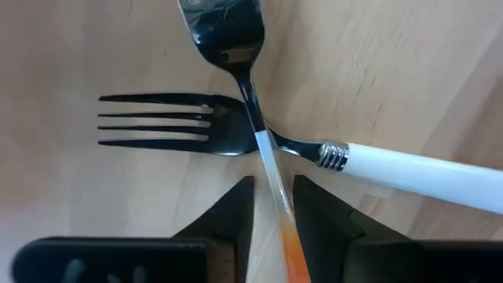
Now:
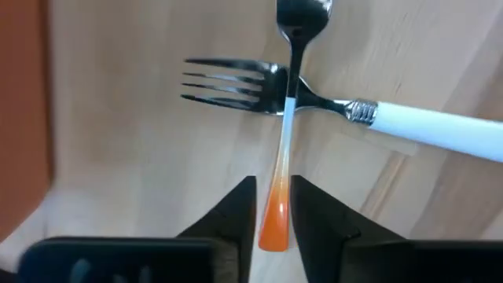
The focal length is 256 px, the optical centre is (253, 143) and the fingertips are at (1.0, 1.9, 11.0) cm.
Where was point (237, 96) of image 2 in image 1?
[180, 135]
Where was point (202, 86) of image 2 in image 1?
[128, 128]
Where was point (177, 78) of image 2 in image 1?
[91, 119]
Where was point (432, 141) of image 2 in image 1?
[411, 188]
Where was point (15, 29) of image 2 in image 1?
out of view
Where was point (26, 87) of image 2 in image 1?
out of view
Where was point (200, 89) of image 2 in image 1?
[125, 131]
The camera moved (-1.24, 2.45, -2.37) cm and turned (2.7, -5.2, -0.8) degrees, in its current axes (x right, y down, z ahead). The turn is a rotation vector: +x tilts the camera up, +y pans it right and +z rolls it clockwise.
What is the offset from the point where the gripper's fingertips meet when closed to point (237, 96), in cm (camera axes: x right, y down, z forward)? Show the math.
Match in image 1: (180, 135)
Lens distortion: small
Corrected for the turn = (180, 135) rotated by (-2.7, 5.2, 0.8) degrees = (205, 146)
Parallax in y = 146 - 96 = 50 px
Pixels from centre = 146 - 143 = 3 px
Depth = (focal length * move down - pixels from centre * move ahead) / parallax = (256 * 2.45 - 3 * (-2.37)) / 50 = (627.2 - (-7.11)) / 50 = 634.31 / 50 = 12.7 cm
Right of the camera = (x - centre x) * depth / focal length = (237 - 253) * 12.7 / 256 = -0.8 cm
Down from the camera = (y - centre y) * depth / focal length = (96 - 143) * 12.7 / 256 = -2.3 cm
Offset = (right, down, depth) - fingertips = (-0.8, -2.3, 12.7) - (1.0, 1.9, 11.0) = (-1.8, -4.2, 1.7) cm
Between the fingers? no
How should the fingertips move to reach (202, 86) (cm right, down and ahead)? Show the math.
Match in image 1: (128, 128)
Lens distortion: small
Corrected for the turn = (128, 128) rotated by (-2.7, 5.2, 0.8) degrees = (156, 139)
Parallax in y = 139 - 86 = 53 px
Pixels from centre = 139 - 143 = -4 px
Depth = (focal length * move down - pixels from centre * move ahead) / parallax = (256 * 2.45 - (-4) * (-2.37)) / 53 = (627.2 - 9.48) / 53 = 617.72 / 53 = 11.7 cm
Right of the camera = (x - centre x) * depth / focal length = (202 - 253) * 11.7 / 256 = -2.3 cm
Down from the camera = (y - centre y) * depth / focal length = (86 - 143) * 11.7 / 256 = -2.6 cm
Offset = (right, down, depth) - fingertips = (-2.3, -2.6, 11.7) - (1.0, 1.9, 11.0) = (-3.3, -4.5, 0.7) cm
Between the fingers? no
